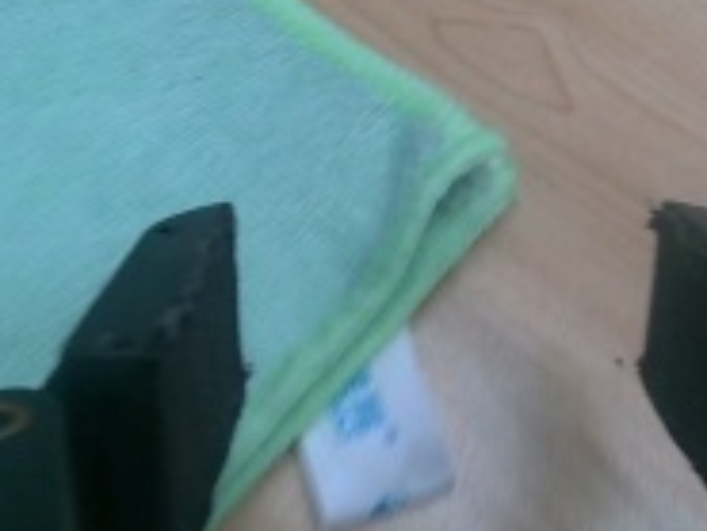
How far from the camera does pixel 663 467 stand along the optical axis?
12.5cm

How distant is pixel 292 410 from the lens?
12.8 centimetres

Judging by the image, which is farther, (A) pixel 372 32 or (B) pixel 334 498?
(A) pixel 372 32

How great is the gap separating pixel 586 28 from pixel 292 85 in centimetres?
5.8

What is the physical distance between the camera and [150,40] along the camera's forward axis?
0.510 feet

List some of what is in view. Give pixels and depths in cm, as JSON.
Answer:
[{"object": "white tag", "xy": [380, 437], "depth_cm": 12.6}]

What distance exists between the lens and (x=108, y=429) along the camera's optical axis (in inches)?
2.78

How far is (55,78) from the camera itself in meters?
0.15

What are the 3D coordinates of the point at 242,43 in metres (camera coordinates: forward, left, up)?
(0.155, 0.021, 0.042)

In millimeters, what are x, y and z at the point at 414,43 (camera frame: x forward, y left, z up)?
(156, -12, 42)

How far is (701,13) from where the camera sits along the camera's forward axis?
0.16 m

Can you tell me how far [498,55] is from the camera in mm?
155

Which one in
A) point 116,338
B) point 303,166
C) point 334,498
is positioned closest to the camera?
point 116,338

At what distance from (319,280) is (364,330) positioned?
0.01 m

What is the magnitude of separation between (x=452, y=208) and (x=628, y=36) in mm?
53

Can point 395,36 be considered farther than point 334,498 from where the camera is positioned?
Yes

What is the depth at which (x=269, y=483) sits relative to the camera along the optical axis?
4.86 inches

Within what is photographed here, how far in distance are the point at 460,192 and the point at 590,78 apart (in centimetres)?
3.7
